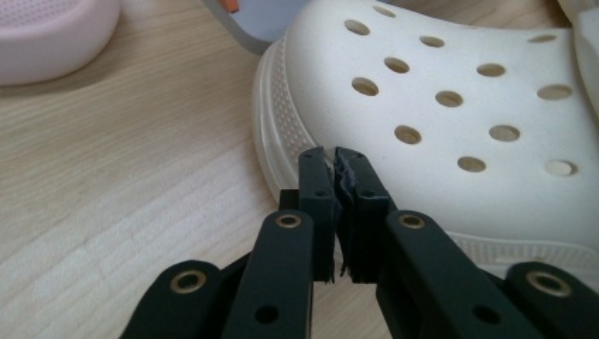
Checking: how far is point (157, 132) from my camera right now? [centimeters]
14.7 centimeters from the camera.

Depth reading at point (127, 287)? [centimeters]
Close to 12.1 centimeters.

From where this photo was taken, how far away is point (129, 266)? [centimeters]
Depth: 12.4 centimeters.

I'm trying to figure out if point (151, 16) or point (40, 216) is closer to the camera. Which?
The closer one is point (40, 216).

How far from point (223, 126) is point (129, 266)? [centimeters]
About 7.6 centimeters apart.

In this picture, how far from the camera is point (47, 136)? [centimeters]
Somewhere near 13.5 centimeters.

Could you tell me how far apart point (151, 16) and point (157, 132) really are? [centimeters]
roughly 7.3 centimeters

